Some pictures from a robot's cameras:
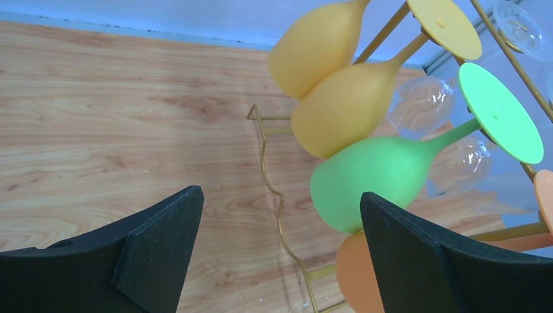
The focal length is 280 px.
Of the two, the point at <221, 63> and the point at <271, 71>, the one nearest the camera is the point at <271, 71>.
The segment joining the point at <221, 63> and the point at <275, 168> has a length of 234mm.
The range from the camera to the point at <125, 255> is 78mm.
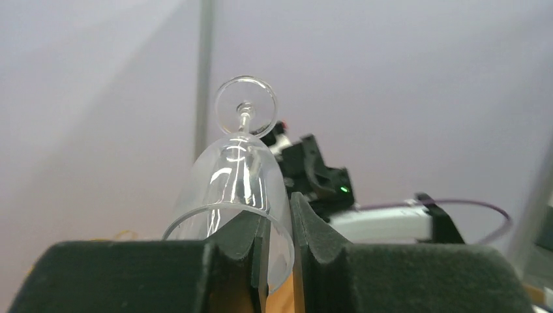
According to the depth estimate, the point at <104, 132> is 715mm from the camera.
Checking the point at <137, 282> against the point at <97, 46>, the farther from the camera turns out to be the point at <97, 46>.
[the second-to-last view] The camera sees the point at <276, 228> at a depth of 445mm.
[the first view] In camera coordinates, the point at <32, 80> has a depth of 392mm.
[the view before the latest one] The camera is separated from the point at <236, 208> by 432mm.
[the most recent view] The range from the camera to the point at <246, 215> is 104mm.
